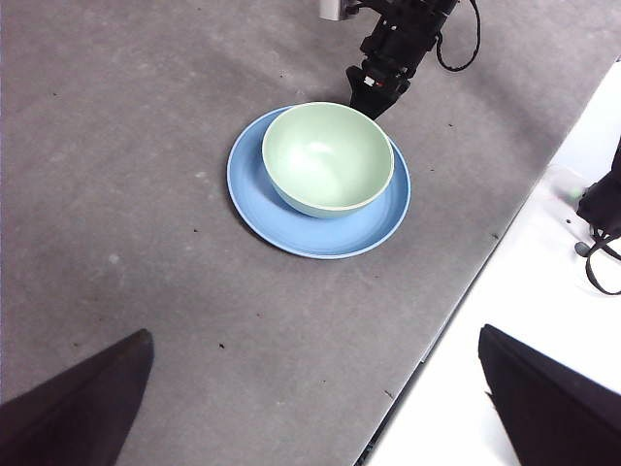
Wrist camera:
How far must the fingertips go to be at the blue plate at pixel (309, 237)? 34.0 cm
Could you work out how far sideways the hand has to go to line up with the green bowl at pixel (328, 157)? 1.1 cm to the right
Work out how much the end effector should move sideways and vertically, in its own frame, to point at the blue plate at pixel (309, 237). 1.0 cm to the left, 9.4 cm down
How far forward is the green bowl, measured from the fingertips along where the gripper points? 40.3 cm
